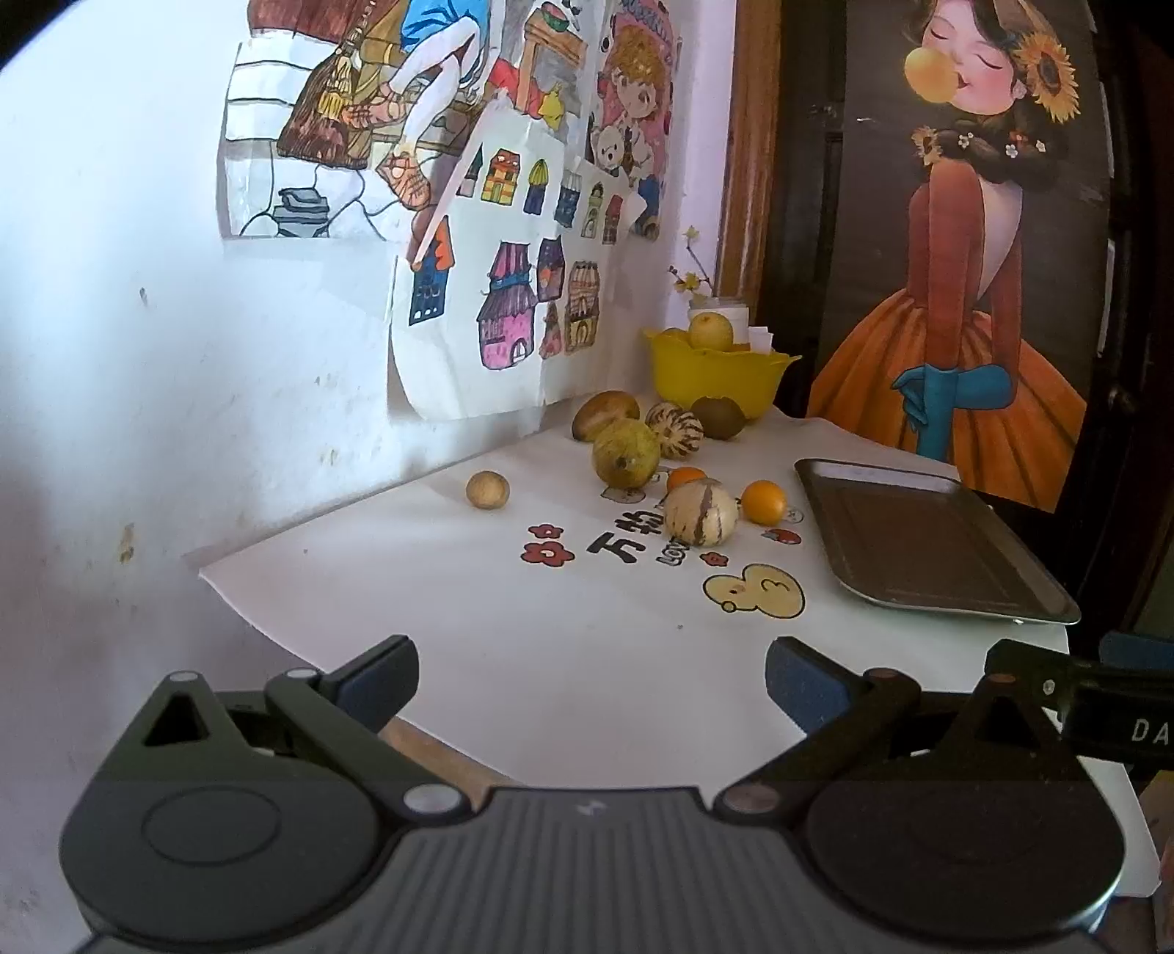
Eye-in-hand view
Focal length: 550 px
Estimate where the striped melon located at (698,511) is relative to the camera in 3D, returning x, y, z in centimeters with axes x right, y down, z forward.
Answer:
(6.7, 0.2, 33.3)
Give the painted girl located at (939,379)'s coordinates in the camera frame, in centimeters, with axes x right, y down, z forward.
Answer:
(65.3, -24.1, 84.6)
